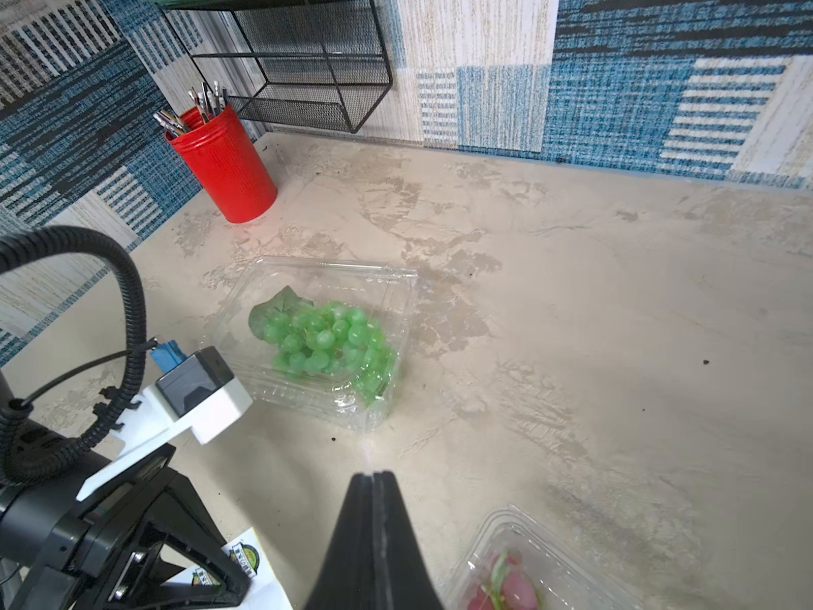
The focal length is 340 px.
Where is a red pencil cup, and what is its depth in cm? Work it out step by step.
Location: (227, 163)
Edges: (199, 181), (251, 142)
Size in the image = sqrt((251 - 199)**2 + (181 - 142)**2) = 65 px
Actual size ~ 10.1 cm
Depth = focal length * actual size / size in the image = 340 * 10.1 / 65 = 52.8 cm
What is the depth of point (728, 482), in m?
0.245
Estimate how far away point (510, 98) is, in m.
0.488
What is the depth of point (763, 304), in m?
0.306
